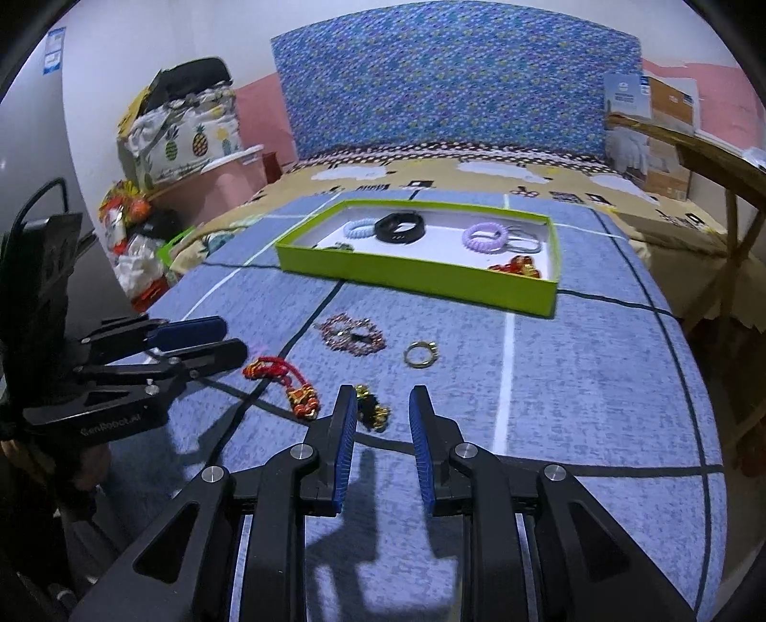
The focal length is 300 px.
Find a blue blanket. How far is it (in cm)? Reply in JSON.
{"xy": [599, 389], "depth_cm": 15.0}
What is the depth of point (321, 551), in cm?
10.5
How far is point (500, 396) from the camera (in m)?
0.163
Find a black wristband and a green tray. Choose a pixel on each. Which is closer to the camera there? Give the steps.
Black wristband: pixel (387, 227), depth ≈ 34.5 cm
Green tray: pixel (514, 292), depth ≈ 20.9 cm
Depths: 20.9 < 34.5
Closer to the camera: green tray
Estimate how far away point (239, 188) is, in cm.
102.3
